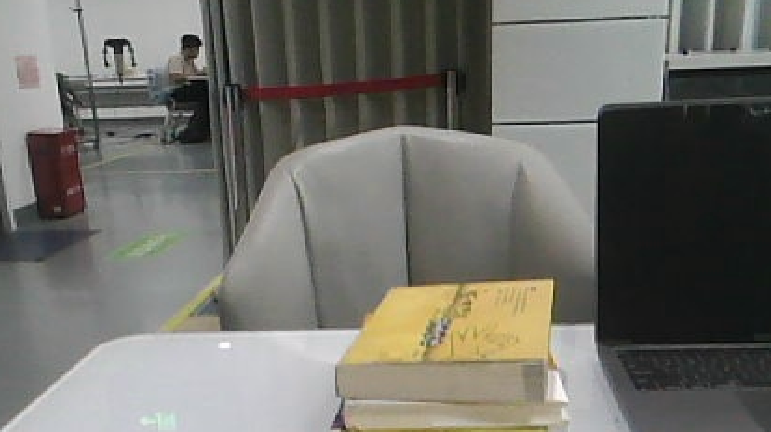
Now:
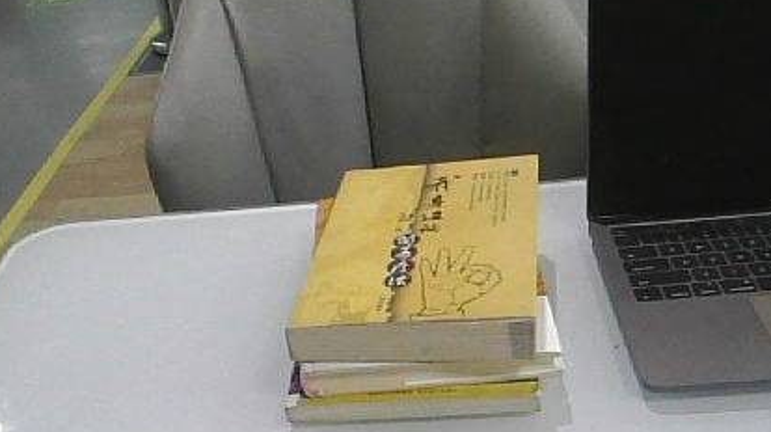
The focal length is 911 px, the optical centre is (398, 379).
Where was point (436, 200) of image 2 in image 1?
[467, 302]
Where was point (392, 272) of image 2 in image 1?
[426, 338]
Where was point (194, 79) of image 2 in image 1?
[266, 245]
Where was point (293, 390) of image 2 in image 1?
[335, 426]
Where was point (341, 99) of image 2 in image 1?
[387, 275]
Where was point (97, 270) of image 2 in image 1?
[169, 362]
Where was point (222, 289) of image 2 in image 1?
[276, 376]
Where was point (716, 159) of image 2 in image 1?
[705, 297]
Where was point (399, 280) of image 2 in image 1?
[432, 342]
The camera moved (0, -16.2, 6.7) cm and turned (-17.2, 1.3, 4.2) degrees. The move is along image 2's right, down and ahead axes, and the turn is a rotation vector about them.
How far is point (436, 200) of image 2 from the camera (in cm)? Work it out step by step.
In image 1: (467, 302)
Lens distortion: small
Corrected for the turn = (467, 302) rotated by (17.2, -1.3, -4.2) degrees = (434, 6)
Shift in y = 6 - 200 = -194 px
Pixels from centre = 6 - 379 = -373 px
Depth = (focal length * move down - pixels from centre * move ahead) / shift = (911 * (-16.2) - (-373) * 6.7) / (-194) = (-14758.2 - (-2499.1)) / (-194) = -12259.1 / (-194) = 63.2 cm
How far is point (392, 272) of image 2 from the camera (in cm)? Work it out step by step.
In image 1: (426, 338)
Lens distortion: small
Corrected for the turn = (426, 338) rotated by (17.2, -1.3, -4.2) degrees = (392, 50)
Shift in y = 50 - 272 = -222 px
Pixels from centre = 50 - 379 = -329 px
Depth = (focal length * move down - pixels from centre * move ahead) / shift = (911 * (-16.2) - (-329) * 6.7) / (-222) = (-14758.2 - (-2204.3)) / (-222) = -12553.9 / (-222) = 56.5 cm
